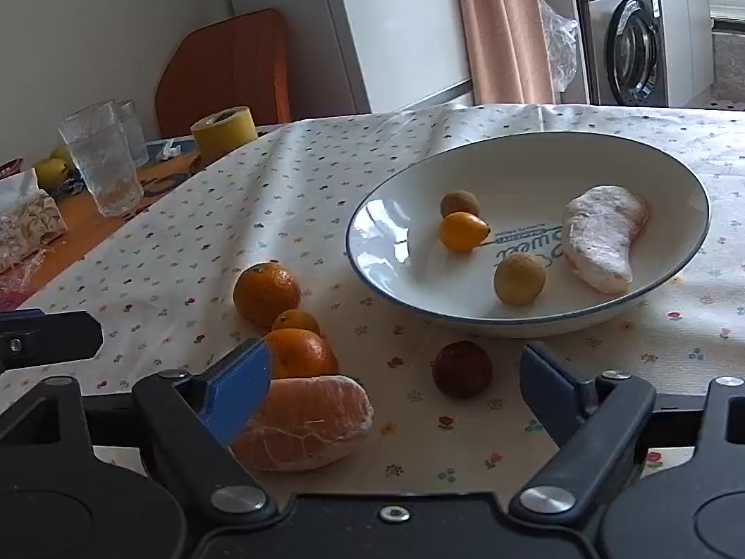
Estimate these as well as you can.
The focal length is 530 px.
If the yellow tape roll had been mistakenly moved to exactly where the yellowish round fruit near column 521, row 276 is, which way would it need to go back in the image, right or left?
left
If the camera pans left, does the bowl near column 521, row 180 leave the frame later or earlier than whatever is at the centre right now?
earlier
If each half of the frame held a separate inventory, which half's inventory, right or left, would be missing the yellow tape roll?
right
First claim: the yellow tape roll is nearer the camera than the yellowish round fruit near column 521, row 276. Second claim: the yellowish round fruit near column 521, row 276 is nearer the camera than the yellow tape roll. Which is true, the first claim or the second claim?
the second claim
Does the yellowish round fruit near column 521, row 276 fail to be farther from the camera than the yellow tape roll?
yes
